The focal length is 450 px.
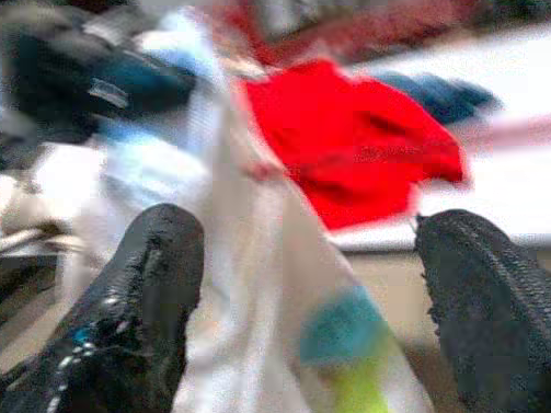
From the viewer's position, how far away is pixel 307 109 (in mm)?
490

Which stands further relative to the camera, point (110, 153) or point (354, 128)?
point (354, 128)

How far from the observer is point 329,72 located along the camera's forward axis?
0.549 meters

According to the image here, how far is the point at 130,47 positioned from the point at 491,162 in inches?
14.93

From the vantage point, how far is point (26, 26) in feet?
0.600

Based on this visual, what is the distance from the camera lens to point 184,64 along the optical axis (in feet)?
0.590

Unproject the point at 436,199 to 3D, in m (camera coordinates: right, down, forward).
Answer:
(0.150, -0.006, 0.405)

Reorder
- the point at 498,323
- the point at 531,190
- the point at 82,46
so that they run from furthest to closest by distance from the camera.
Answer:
the point at 531,190
the point at 82,46
the point at 498,323

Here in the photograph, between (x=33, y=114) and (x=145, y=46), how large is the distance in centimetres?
6.8

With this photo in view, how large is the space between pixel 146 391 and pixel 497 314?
0.181 ft

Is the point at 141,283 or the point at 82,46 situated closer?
the point at 141,283

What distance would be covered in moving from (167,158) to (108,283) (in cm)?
12.7

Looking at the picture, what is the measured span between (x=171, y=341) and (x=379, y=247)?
30.8 cm

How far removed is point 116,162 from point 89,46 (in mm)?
51

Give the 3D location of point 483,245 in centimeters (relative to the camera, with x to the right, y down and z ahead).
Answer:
(3.7, 0.7, 7.7)

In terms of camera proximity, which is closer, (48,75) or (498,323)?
(498,323)

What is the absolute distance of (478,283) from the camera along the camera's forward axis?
2.97 inches

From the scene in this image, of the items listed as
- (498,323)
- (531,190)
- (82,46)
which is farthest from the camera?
(531,190)

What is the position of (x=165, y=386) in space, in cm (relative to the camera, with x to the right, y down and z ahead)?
(-1.8, 2.9, 7.3)

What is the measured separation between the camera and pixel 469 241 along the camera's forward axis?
0.262 feet

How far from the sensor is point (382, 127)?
47.4cm

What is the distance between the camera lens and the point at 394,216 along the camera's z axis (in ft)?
1.284

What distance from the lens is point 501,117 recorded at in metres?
0.529
